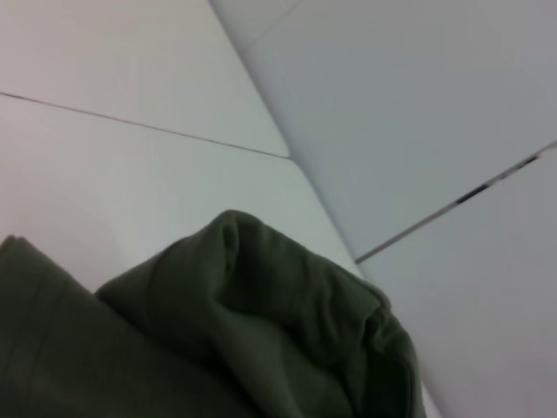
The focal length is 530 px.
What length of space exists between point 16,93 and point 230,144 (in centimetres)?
28.7

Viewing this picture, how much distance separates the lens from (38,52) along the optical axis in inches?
17.19

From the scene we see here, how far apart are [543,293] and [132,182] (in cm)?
51.1

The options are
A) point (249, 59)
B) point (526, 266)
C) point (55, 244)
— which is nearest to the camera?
point (55, 244)

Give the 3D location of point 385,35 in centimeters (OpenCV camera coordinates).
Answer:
(15.7, -24.7, 74.4)

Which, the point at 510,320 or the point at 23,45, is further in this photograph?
the point at 510,320

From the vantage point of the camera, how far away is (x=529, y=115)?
25.94 inches

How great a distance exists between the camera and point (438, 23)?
0.71m

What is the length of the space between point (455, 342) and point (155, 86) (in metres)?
0.50

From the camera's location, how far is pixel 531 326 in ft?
2.17

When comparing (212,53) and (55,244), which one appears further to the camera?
(212,53)

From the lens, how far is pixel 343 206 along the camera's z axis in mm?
777

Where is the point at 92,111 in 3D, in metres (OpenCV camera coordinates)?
(-0.152, -0.085, 0.452)

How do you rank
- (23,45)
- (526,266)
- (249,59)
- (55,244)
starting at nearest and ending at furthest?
(55,244) < (23,45) < (526,266) < (249,59)

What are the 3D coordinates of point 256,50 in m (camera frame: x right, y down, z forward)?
(-0.026, -0.256, 0.844)

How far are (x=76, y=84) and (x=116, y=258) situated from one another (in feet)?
0.56

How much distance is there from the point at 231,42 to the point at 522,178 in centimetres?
48.5

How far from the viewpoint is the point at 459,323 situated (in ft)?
2.30

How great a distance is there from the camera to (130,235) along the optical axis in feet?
1.31

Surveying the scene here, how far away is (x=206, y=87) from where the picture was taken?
683 mm

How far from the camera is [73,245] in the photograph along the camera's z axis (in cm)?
35.0

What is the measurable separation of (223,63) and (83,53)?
12.42 inches

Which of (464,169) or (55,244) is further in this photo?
(464,169)
